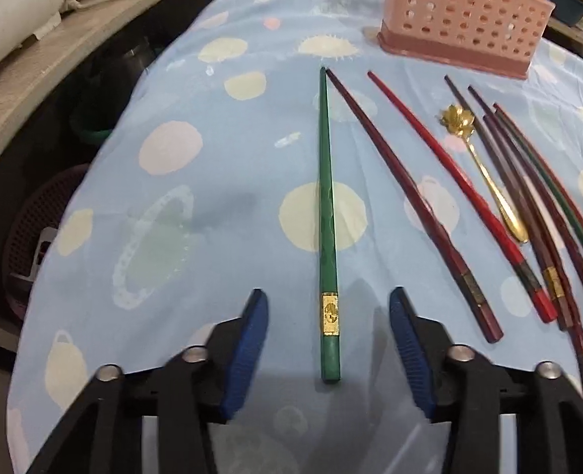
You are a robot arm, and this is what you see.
**Quick one: depth of the green chopstick at (326, 209)?**
6.5 in.

**Quick one: depth of the gold spoon at (482, 169)?**
7.1 in.

**Quick one: depth of the spot at (184, 306)?**
5.4 in.

**Quick one: depth of the blue dotted tablecloth at (205, 199)?**
6.7 in.

**Quick one: depth of the spot at (275, 469)?**
3.9 in.

**Quick one: depth of the spot at (567, 98)?**
9.4 in.

**How far is the pink perforated utensil basket at (465, 12) located from the green chopstick at (326, 209)?**
9.9 in.

